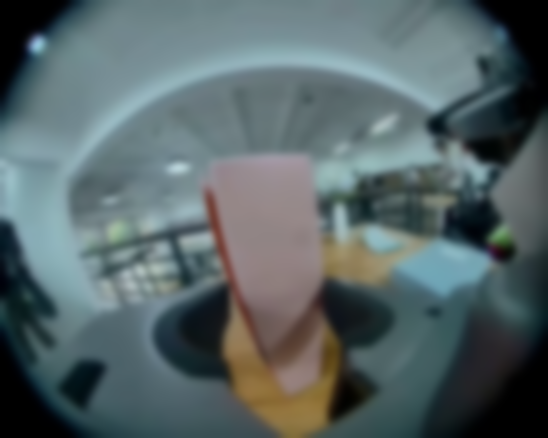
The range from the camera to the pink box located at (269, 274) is 6.6 centimetres.
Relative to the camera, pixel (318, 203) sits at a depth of 90.5 centimetres.
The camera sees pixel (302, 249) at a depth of 7.1 centimetres.
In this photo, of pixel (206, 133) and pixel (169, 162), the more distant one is pixel (206, 133).
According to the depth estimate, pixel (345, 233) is 63.1 centimetres from the camera.
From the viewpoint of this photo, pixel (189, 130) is 290.0 centimetres away.
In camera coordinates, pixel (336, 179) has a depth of 58.8 centimetres.
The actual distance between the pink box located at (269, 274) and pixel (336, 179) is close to 64.3 centimetres.
